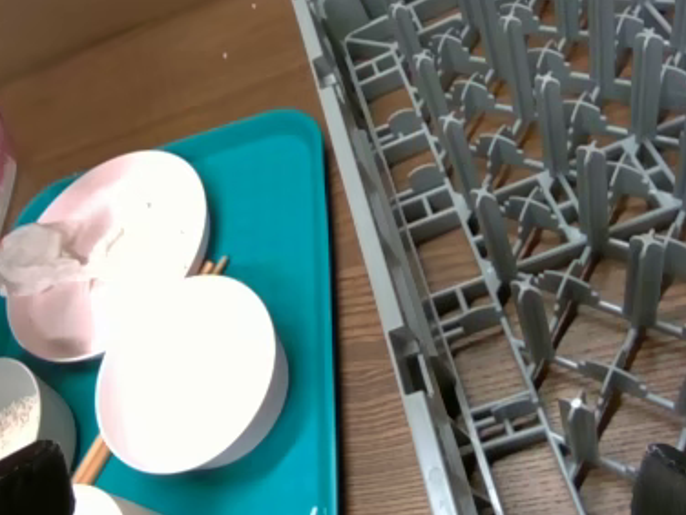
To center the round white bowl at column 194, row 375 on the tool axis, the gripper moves 10.1 cm to the left and 15.6 cm down.
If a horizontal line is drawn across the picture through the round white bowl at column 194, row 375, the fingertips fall below it.
